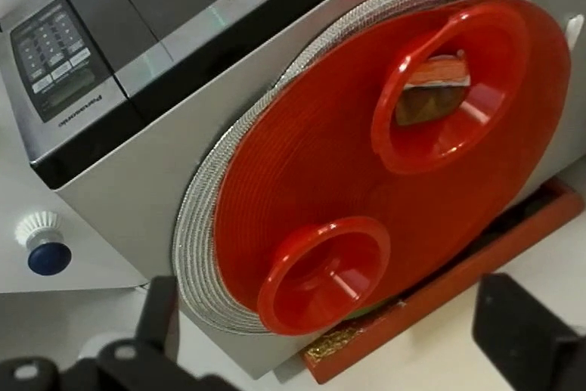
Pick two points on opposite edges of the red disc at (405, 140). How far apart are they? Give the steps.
Actual size ~ 39.7 cm
Edges: (230, 292), (549, 16)
Size in pixels = sqrt((549 - 230)**2 + (292 - 16)**2) = 422 px
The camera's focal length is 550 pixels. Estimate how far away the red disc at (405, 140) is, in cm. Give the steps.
Distance = focal length * actual size / size in pixels = 550 * 39.7 / 422 = 51.7 cm
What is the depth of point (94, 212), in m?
0.460
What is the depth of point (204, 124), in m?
0.445
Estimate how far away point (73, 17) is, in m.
0.532
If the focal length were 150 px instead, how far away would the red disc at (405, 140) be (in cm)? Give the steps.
Distance = focal length * actual size / size in pixels = 150 * 39.7 / 422 = 14.1 cm
